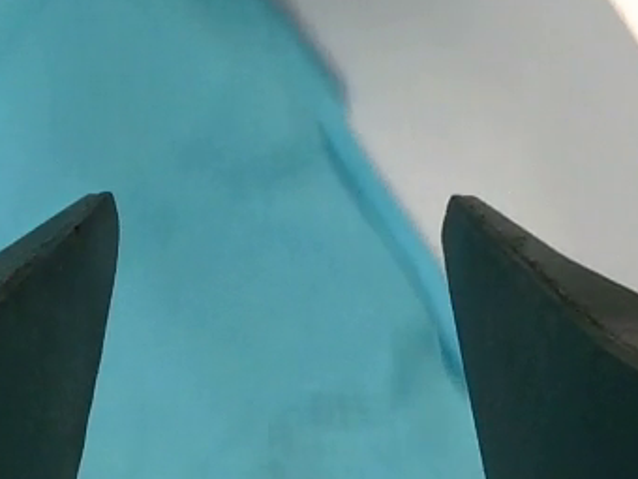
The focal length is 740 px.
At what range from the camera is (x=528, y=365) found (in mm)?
102

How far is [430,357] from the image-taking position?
287 mm

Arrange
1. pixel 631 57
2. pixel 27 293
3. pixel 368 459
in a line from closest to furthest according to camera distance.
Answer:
pixel 27 293 → pixel 631 57 → pixel 368 459

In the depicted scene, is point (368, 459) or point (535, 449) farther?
point (368, 459)

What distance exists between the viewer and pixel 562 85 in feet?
0.792

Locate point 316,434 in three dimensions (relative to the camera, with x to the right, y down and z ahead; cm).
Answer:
(-0.2, 8.0, 31.0)

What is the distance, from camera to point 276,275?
0.922 feet

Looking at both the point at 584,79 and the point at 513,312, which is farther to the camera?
the point at 584,79

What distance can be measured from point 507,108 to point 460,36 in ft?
0.096

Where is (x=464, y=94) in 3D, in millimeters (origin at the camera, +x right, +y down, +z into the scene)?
(49, -51, 248)

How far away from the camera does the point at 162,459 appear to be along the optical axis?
32.6cm

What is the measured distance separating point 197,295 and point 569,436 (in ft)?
0.701

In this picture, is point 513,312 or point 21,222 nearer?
point 513,312

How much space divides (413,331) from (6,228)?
0.536 feet

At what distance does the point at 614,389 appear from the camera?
0.250ft

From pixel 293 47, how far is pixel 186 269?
96mm

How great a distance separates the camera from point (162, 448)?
12.74 inches

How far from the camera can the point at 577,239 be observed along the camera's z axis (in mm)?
263

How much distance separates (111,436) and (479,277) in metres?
0.248

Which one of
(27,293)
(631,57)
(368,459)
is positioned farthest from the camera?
(368,459)

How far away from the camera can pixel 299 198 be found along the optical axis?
0.874 ft

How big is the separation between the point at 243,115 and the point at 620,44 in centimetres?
12.6

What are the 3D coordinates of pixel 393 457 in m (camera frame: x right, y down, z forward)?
(0.029, 0.088, 0.308)
